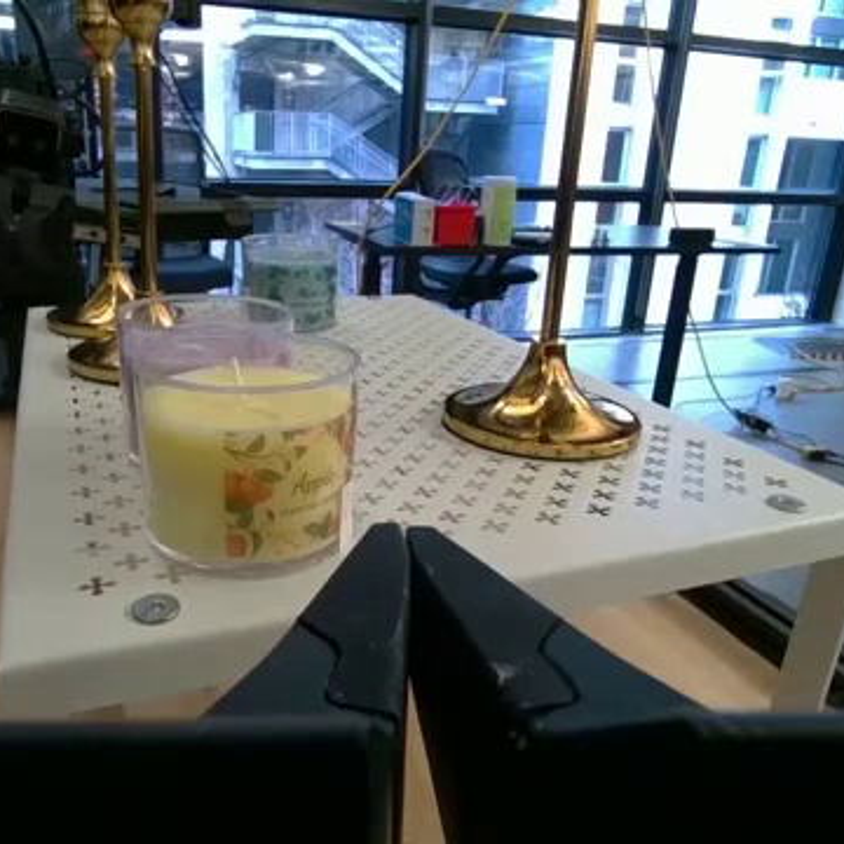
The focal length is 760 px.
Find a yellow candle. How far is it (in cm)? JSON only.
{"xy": [247, 453], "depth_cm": 15.6}
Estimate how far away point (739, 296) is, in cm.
482.4
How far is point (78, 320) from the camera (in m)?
0.364
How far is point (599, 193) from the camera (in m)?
4.431
